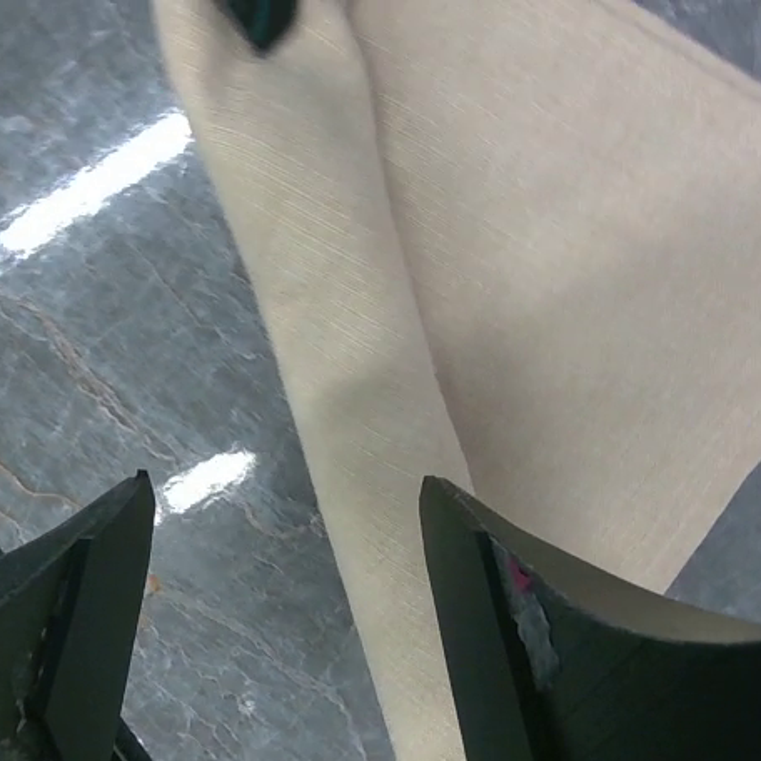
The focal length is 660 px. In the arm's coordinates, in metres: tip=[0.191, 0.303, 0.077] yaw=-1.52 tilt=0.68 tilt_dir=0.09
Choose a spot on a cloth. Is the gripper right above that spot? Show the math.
Cloth: pixel (533, 232)
Going straight down, the gripper lands at: (292, 427)
Error right in the picture ≈ 0.074 m
Error up in the picture ≈ 0.061 m
Picture right, in the arm's axes = (cos(yaw), sin(yaw)) = (cos(-1.52), sin(-1.52)) = (0.051, -0.999)
Picture up, in the arm's axes = (-sin(yaw), cos(yaw)) = (0.999, 0.051)
Move = error right × picture right + error up × picture up = 0.074 × (0.051, -0.999) + 0.061 × (0.999, 0.051) = (0.065, -0.071) m
New position = tip + move = (0.191, 0.303) + (0.065, -0.071) = (0.256, 0.232) m
Distance to move = √(0.065² + (-0.071)²) = 0.096 m
Lined up (within 0.02 m)? 0.096 ≥ 0.02, so no
